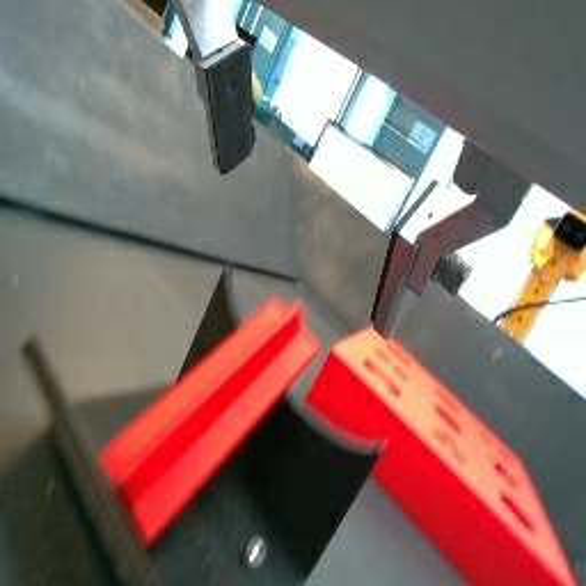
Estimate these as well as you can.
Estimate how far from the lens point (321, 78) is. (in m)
3.109 metres
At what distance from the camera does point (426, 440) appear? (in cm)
30.1 centimetres
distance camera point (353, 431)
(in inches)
12.7 inches
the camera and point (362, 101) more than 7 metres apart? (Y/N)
N
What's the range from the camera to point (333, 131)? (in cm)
196.0 centimetres
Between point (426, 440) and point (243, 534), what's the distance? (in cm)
18.5 centimetres
